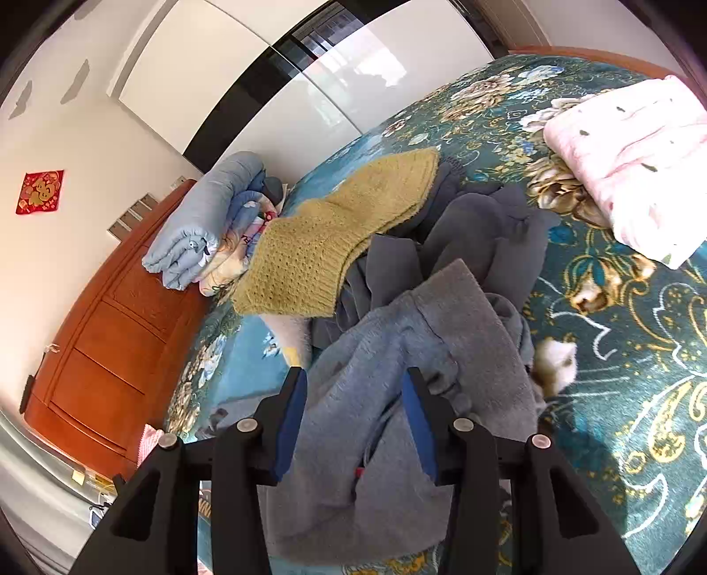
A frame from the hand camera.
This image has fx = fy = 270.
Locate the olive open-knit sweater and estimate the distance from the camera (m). (335, 239), 0.33 m
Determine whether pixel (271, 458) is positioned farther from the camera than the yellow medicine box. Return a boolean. yellow medicine box not found
